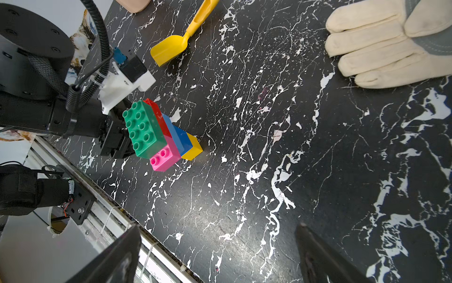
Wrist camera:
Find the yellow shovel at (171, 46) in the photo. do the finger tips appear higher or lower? Lower.
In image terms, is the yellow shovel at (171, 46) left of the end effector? Yes.
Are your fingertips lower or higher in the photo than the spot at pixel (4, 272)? Higher.
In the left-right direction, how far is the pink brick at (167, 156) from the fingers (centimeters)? Left: 6.4 cm.
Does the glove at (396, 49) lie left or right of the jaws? Right.
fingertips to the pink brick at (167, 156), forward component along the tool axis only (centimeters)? 10.0 cm.
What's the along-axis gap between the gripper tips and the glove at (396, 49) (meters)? 0.184 m.
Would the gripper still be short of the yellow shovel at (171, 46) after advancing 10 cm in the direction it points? Yes.
